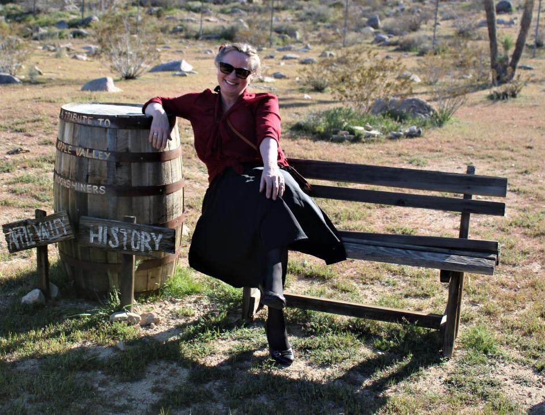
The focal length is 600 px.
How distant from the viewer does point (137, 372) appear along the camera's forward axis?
319 cm

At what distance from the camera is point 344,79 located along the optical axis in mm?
11945

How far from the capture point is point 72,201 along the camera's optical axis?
3762 mm

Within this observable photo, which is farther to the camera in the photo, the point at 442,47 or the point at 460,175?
the point at 442,47

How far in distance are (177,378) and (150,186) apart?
1204 millimetres

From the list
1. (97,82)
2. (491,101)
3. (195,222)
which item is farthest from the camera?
(491,101)

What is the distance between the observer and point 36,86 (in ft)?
41.7

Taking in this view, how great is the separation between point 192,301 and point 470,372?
71.9 inches

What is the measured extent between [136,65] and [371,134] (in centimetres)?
772

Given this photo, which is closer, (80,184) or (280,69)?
(80,184)

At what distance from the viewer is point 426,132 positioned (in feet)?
35.2

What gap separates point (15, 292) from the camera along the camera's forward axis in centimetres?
407

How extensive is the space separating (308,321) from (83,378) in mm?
1426

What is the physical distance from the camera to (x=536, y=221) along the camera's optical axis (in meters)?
6.04

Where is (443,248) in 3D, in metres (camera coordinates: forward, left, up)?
(3.54, -1.01, -0.24)

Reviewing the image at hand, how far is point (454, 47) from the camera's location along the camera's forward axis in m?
15.1

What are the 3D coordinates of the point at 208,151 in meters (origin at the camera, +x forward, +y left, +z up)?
(3.47, 0.37, 0.32)

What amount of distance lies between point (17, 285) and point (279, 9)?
42292mm

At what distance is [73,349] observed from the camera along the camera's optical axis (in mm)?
3377

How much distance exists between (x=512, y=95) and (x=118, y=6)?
809 inches

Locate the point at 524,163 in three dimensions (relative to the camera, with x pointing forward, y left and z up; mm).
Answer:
(8461, -3550, 615)

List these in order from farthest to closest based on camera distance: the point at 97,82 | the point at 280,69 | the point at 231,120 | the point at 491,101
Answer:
the point at 280,69 > the point at 491,101 > the point at 97,82 > the point at 231,120

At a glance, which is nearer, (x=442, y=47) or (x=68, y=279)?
(x=68, y=279)
